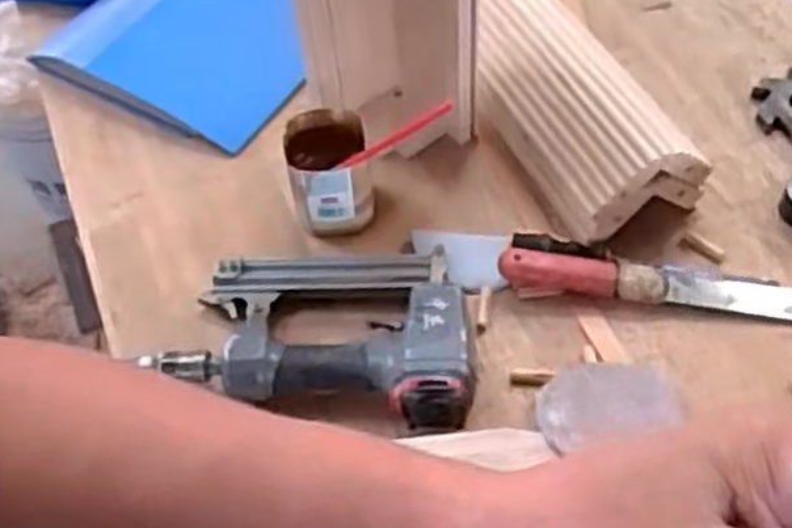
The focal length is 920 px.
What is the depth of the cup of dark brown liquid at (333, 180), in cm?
84.6
